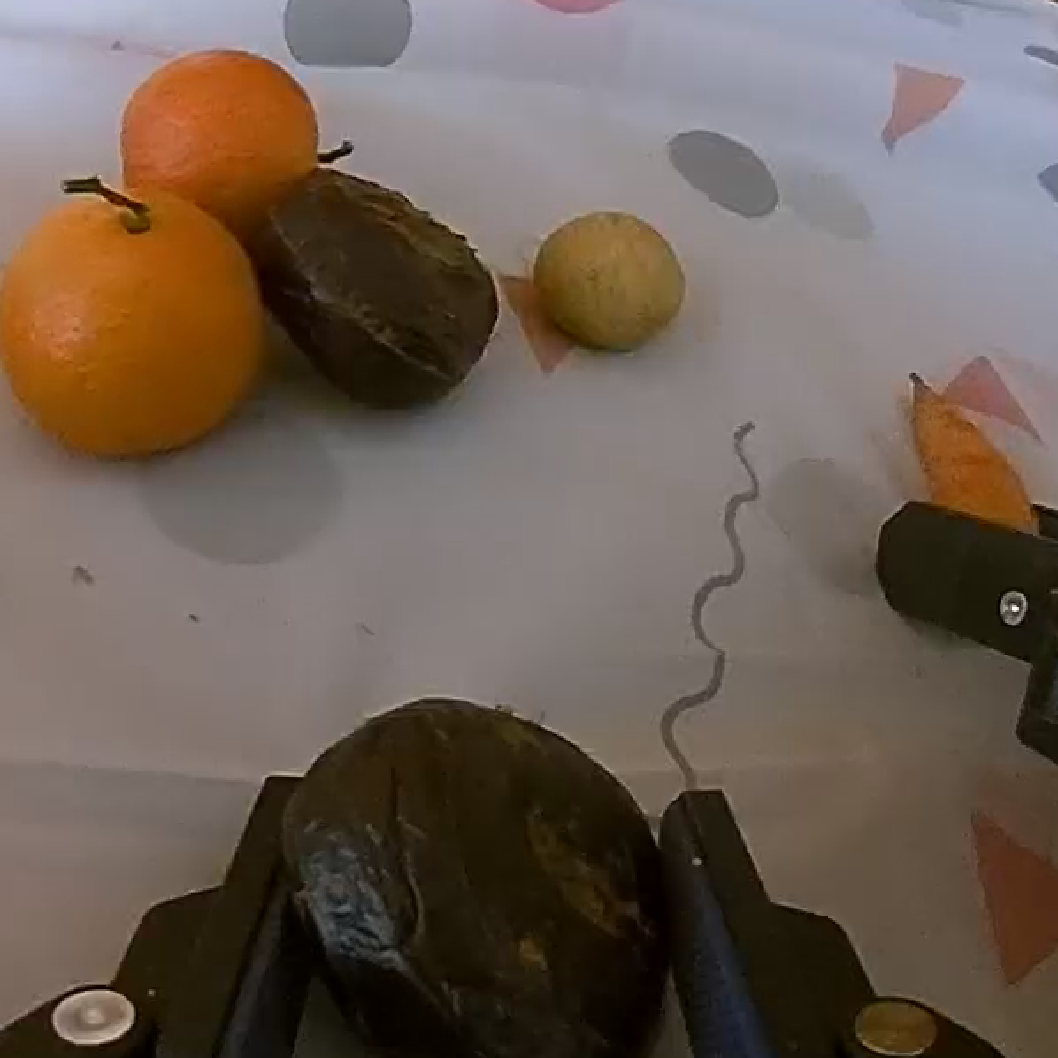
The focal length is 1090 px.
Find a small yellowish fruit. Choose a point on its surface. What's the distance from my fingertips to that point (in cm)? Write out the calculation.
Where the fingertips would meet: at (483, 811), depth ≈ 13.1 cm
Small yellowish fruit: at (607, 282), depth ≈ 18.9 cm
Forward = object depth - fingertip depth = 18.9 - 13.1 = 5.8 cm
Right of the fingertips ≈ 2.2 cm
Down from the fingertips ≈ -7.8 cm
Distance = sqrt(forward^2 + right^2 + down^2) = sqrt(5.8^2 + 2.2^2 + (-7.8)^2) = 10.0 cm
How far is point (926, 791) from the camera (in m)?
0.147
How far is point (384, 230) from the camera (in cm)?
16.3
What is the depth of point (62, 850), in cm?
11.3
